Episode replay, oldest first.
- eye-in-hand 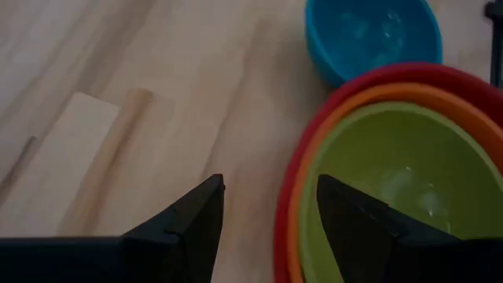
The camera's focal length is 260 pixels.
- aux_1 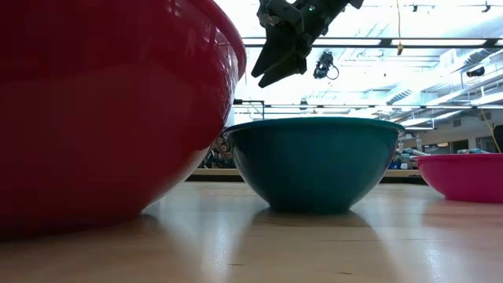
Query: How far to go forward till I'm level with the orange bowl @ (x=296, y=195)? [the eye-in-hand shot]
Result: Around 5.0 centimeters.
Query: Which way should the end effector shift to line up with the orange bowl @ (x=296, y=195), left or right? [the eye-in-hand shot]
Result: Right.
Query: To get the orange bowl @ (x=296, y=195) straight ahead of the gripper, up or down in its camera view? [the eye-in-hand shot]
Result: Down.
